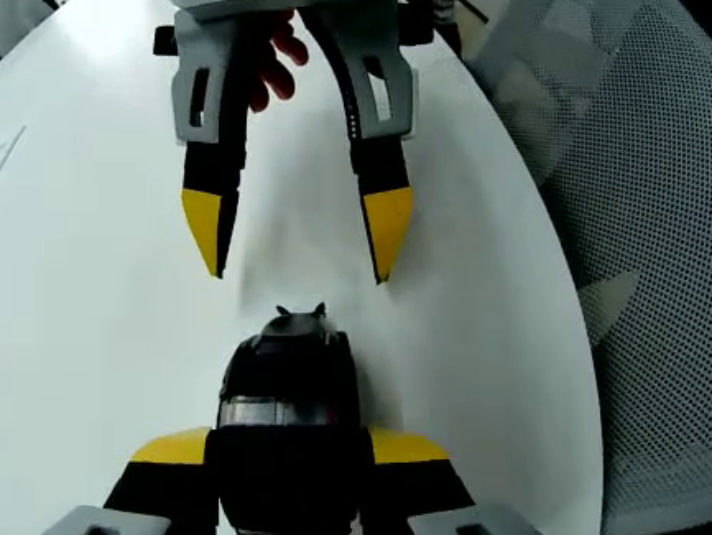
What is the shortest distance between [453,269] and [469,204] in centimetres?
5.0

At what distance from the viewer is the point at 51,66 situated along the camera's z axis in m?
0.404

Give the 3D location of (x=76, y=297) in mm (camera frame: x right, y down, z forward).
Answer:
(-196, 23, 190)

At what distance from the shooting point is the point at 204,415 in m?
0.161

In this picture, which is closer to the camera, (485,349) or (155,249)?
(485,349)

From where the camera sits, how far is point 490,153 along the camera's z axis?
24.3 cm

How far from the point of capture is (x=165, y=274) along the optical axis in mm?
199

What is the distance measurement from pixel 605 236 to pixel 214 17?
0.911 feet

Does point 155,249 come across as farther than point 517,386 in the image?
Yes

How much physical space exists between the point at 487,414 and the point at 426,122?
211 mm

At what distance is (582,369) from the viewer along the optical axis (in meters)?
0.171

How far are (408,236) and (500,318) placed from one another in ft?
0.242

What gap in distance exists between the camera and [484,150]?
24.4cm

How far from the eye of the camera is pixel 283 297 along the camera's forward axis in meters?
0.193

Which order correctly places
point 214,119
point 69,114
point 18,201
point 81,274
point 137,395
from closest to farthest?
1. point 214,119
2. point 137,395
3. point 81,274
4. point 18,201
5. point 69,114

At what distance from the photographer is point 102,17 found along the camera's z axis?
503 millimetres

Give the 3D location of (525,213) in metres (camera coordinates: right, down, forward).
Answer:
(0.117, -0.036, 0.219)

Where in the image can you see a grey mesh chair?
[686,221]
